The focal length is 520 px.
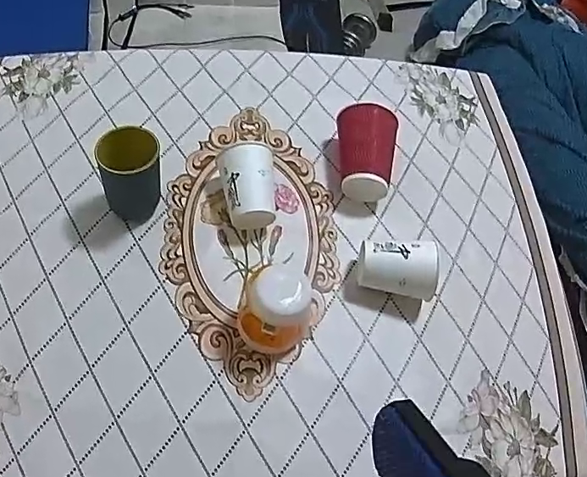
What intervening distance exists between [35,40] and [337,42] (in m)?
1.098

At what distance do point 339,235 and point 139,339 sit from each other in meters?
0.281

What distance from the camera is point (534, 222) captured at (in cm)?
74.6

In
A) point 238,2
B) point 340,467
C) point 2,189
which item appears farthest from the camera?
point 238,2

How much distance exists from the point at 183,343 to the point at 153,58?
0.478 m

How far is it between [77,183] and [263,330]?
1.057ft

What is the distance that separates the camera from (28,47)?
1078 mm

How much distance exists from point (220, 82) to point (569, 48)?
4.930 feet

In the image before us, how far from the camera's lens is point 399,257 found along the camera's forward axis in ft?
1.939

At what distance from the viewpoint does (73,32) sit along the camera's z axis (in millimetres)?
1108

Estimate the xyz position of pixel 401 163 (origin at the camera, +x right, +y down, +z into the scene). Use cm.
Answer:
(16.2, -10.7, 75.0)

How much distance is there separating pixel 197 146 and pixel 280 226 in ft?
0.542

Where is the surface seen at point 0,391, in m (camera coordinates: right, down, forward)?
(-0.312, 0.169, 0.484)

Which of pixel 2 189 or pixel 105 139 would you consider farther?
pixel 2 189

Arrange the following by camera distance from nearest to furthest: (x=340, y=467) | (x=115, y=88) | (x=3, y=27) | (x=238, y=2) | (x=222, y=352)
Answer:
1. (x=340, y=467)
2. (x=222, y=352)
3. (x=115, y=88)
4. (x=3, y=27)
5. (x=238, y=2)

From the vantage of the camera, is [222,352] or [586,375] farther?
[586,375]

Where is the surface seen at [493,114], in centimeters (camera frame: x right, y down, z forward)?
(36.1, -21.2, 85.5)

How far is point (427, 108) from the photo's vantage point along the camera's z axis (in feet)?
2.714

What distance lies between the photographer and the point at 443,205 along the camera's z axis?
0.726m

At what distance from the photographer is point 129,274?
1.923 feet

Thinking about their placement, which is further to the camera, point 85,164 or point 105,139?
point 85,164

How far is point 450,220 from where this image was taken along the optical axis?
0.714m

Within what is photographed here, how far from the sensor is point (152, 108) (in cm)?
72.7
